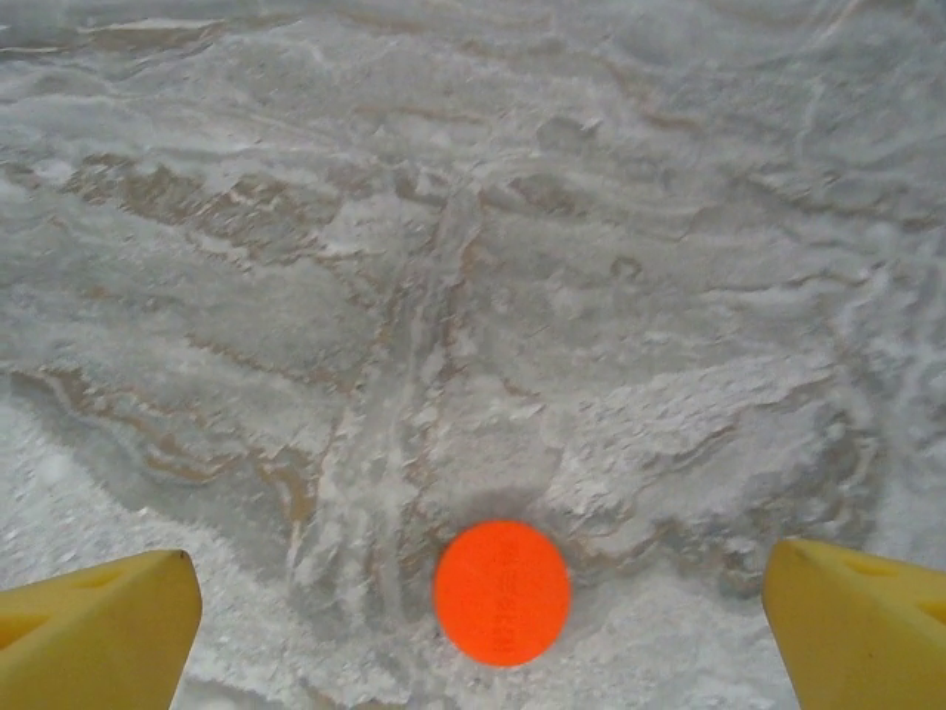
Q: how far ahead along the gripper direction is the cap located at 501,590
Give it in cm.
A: 8.5
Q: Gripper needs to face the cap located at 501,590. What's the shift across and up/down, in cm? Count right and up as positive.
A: +0.9, -9.6
